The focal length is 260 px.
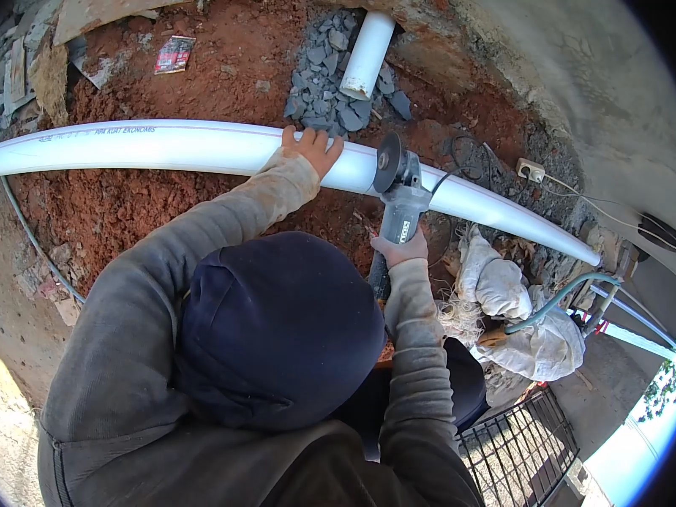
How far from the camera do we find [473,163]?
639 millimetres

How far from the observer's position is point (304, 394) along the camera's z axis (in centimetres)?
15.9

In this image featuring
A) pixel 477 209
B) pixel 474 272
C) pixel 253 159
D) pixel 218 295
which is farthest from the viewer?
pixel 474 272

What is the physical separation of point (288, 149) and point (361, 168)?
142 mm

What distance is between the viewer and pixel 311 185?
37.2cm

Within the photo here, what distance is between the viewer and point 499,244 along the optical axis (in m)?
0.764

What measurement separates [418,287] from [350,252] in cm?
26.2

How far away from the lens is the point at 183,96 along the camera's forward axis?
1.408 feet

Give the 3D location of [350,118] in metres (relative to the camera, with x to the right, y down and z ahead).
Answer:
(0.043, -0.393, 0.684)

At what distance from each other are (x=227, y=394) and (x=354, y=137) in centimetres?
74.7

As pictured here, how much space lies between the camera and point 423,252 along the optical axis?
420mm

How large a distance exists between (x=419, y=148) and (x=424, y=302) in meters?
0.488

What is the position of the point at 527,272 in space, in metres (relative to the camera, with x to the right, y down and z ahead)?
(0.766, 0.073, 0.841)

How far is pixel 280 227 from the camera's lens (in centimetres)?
60.7

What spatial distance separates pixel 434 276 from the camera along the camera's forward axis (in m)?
0.748

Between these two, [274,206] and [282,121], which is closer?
[274,206]

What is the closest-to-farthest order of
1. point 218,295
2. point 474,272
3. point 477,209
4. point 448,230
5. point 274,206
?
point 218,295
point 274,206
point 477,209
point 474,272
point 448,230

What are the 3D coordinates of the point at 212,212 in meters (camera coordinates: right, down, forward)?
(-0.137, -0.046, 0.259)

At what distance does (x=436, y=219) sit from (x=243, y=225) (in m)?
0.562

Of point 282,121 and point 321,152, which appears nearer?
point 321,152

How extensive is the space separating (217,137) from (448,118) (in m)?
0.839

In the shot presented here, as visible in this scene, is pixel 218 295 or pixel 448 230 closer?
pixel 218 295

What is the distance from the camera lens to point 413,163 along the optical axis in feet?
1.251
